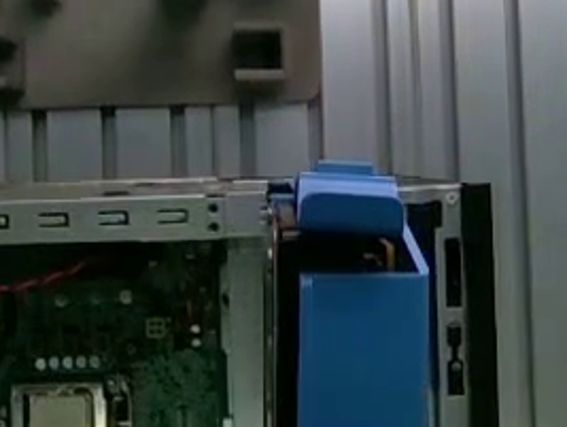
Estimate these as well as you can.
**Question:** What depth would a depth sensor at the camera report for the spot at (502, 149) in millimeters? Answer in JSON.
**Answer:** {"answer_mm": 495}

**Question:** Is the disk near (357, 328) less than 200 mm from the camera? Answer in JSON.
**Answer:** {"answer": true}

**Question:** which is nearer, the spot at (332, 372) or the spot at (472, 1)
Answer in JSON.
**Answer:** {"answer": "spot at (332, 372)"}

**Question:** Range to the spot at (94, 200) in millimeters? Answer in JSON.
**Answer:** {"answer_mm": 313}

